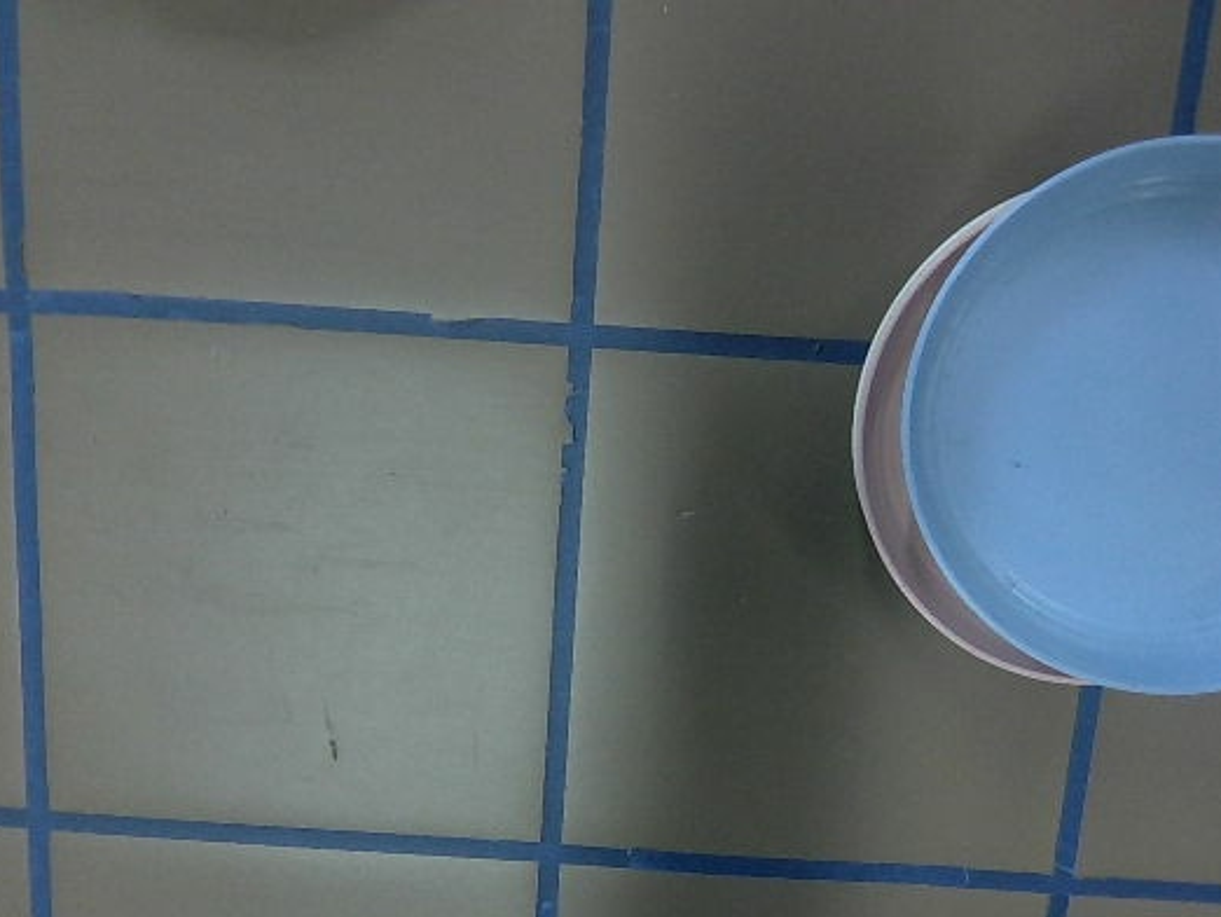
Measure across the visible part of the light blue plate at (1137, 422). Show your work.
Actual size ≈ 19.5 cm
Edges: (1135, 146), (1135, 688)
Size in pixels = 688 - 146 = 542 px
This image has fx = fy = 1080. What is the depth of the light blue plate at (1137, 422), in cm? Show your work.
Depth = focal length · actual size / size in pixels = 1080 · 19.5 / 542 = 38.9 cm
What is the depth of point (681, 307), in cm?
46.3
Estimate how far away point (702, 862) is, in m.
0.516
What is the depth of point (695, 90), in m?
0.445
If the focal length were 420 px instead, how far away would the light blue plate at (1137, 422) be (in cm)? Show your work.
Depth = focal length · actual size / size in pixels = 420 · 19.5 / 542 = 15.1 cm
